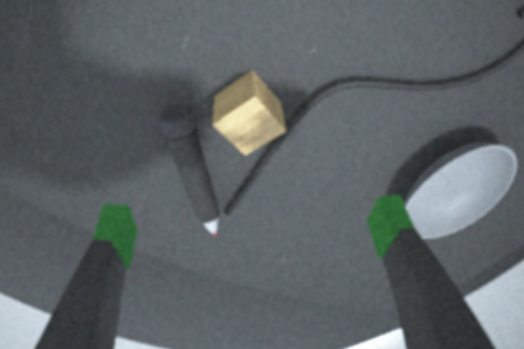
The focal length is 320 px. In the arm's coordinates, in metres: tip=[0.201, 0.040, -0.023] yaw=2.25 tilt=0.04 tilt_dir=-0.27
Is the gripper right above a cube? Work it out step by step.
Cube: at (248, 113)
Going straight down, the gripper lands at: (250, 118)
Gap right in the image ≈ -0.001 m
Gap up in the image ≈ 0.003 m
Image right, in the arm's axes = (cos(yaw), sin(yaw)) = (cos(2.25), sin(2.25)) = (-0.628, 0.778)
Image up, in the arm's axes = (-sin(yaw), cos(yaw)) = (-0.778, -0.628)
Move = gap right × image right + gap up × image up = -0.001 × (-0.628, 0.778) + 0.003 × (-0.778, -0.628) = (-0.002, -0.003) m
Goal = tip + move = (0.201, 0.040) + (-0.002, -0.003) = (0.199, 0.037) m
Length of the move = √((-0.002)² + (-0.003)²) = 0.004 m
Lined up (within 0.02 m)? 0.004 < 0.02, so yes
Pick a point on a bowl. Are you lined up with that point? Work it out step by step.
Bowl: at (460, 187)
Going straight down, the gripper lands at: (250, 118)
Gap right in the image ≈ 0.193 m
Gap up in the image ≈ -0.089 m
Image right, in the arm's axes = (cos(yaw), sin(yaw)) = (cos(2.25), sin(2.25)) = (-0.628, 0.778)
Image up, in the arm's axes = (-sin(yaw), cos(yaw)) = (-0.778, -0.628)
Move = gap right × image right + gap up × image up = 0.193 × (-0.628, 0.778) + (-0.089) × (-0.778, -0.628) = (-0.052, 0.206) m
Goal = tip + move = (0.201, 0.040) + (-0.052, 0.206) = (0.149, 0.246) m
Length of the move = √((-0.052)² + 0.206²) = 0.212 m
Lined up (within 0.02 m)? 0.212 ≥ 0.02, so no
